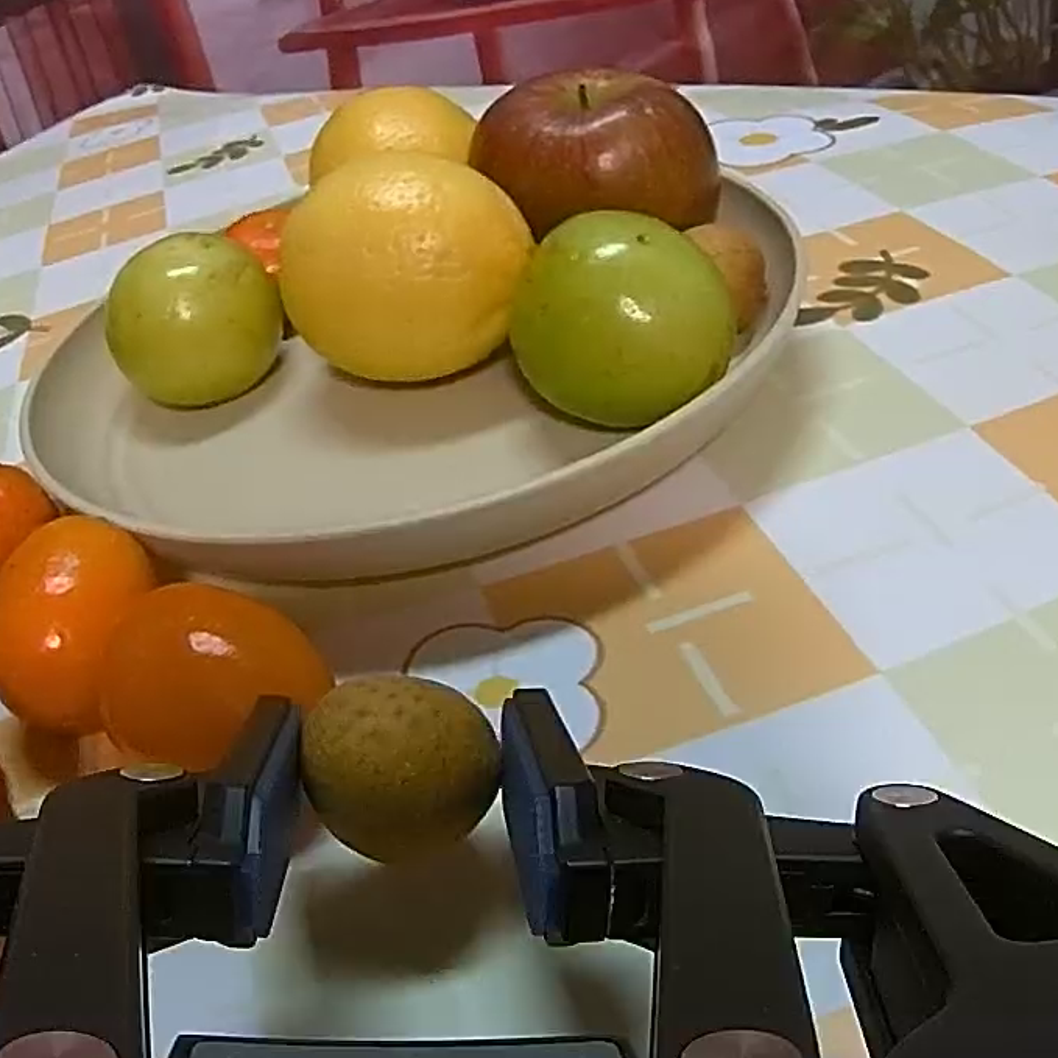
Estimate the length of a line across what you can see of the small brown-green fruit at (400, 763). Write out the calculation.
Physical size ≈ 2.4 cm
Opposite edges: (385, 673), (418, 860)
Size in pixels = √((418 - 385)² + (860 - 673)²) = 190 px
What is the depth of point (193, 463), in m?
0.285
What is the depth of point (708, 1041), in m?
0.058
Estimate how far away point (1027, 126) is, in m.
0.364
